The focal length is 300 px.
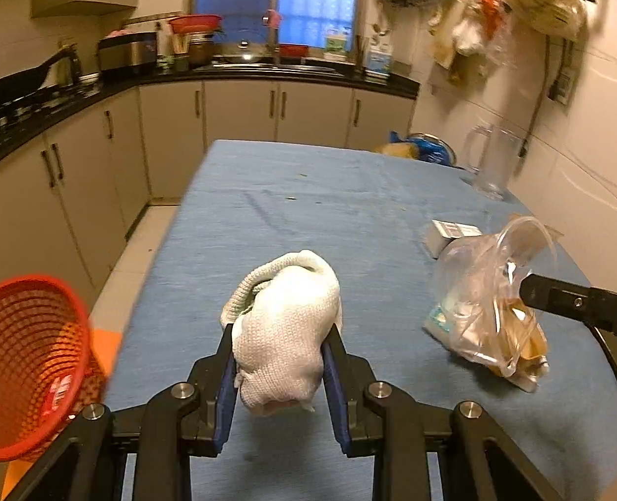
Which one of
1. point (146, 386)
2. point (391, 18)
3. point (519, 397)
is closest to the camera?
point (146, 386)

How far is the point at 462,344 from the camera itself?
8.81 inches

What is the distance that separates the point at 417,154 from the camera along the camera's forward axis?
0.98 metres

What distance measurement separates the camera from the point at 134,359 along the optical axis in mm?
193

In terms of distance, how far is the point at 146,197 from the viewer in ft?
5.09

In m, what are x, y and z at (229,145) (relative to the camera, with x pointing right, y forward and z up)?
(-0.154, 0.558, 0.209)

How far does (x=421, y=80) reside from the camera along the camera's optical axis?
129.3cm

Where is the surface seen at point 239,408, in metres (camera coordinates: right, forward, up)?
(-0.045, 0.183, -0.109)

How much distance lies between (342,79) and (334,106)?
0.15 meters

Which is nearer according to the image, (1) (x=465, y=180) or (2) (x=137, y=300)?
(2) (x=137, y=300)

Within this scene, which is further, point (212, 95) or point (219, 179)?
point (212, 95)

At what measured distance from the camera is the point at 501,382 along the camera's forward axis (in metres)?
0.22

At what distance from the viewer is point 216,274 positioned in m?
0.28

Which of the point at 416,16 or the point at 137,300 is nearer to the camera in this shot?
the point at 137,300

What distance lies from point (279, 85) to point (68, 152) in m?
0.99

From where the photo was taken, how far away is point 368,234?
37.6 centimetres

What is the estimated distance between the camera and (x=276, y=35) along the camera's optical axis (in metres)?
1.56

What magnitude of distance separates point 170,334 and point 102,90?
1.22 m

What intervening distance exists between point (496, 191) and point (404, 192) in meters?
0.27

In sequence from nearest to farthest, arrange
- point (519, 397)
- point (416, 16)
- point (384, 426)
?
1. point (384, 426)
2. point (519, 397)
3. point (416, 16)

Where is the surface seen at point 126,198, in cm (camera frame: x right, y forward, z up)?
(-90.1, 129.6, 26.6)

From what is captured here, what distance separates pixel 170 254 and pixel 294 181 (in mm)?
238

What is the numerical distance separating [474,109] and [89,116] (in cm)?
145.4
